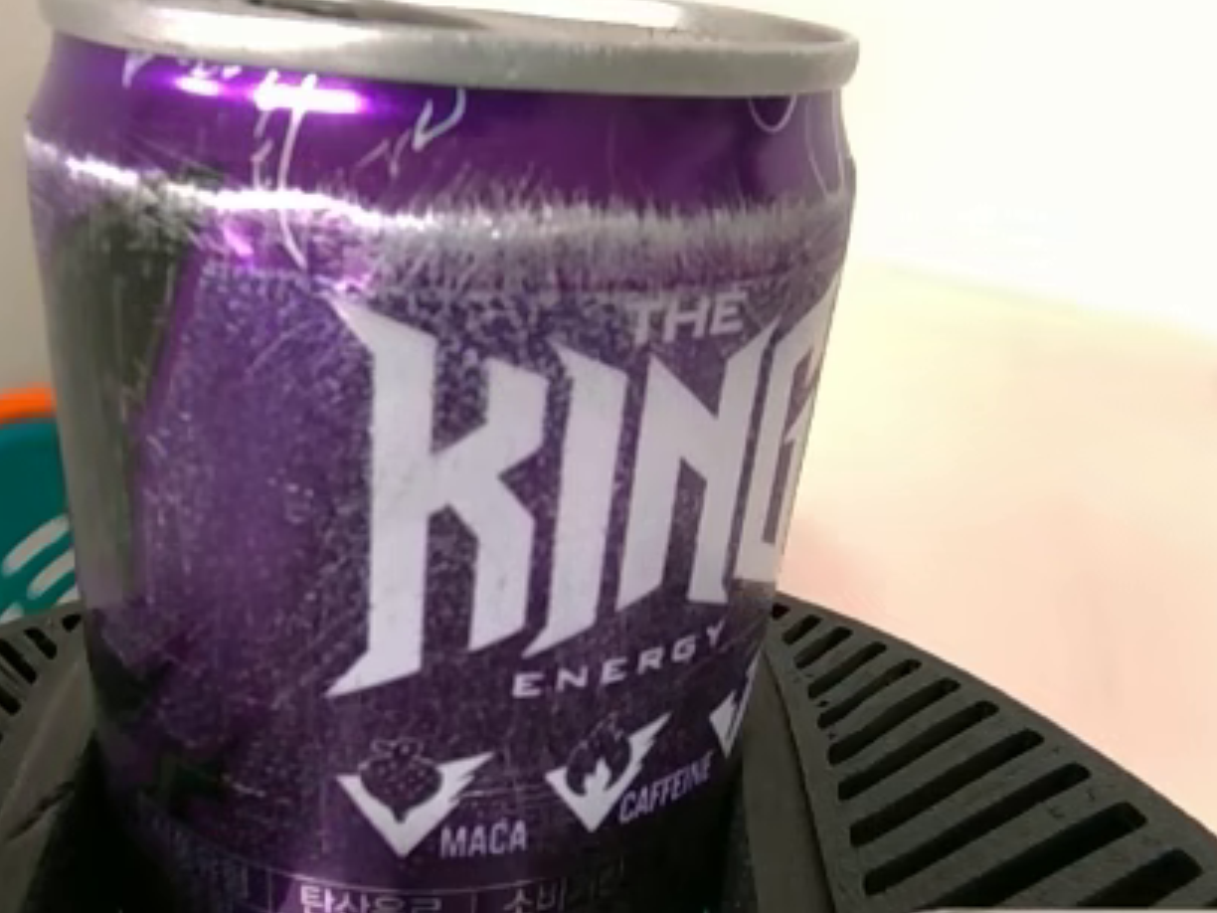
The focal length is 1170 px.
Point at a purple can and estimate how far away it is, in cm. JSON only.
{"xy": [439, 275], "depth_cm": 6.3}
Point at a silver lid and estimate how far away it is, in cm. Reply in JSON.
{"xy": [738, 64], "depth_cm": 6.4}
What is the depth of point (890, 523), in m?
0.41
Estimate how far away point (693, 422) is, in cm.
7.3
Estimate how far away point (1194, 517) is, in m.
0.41
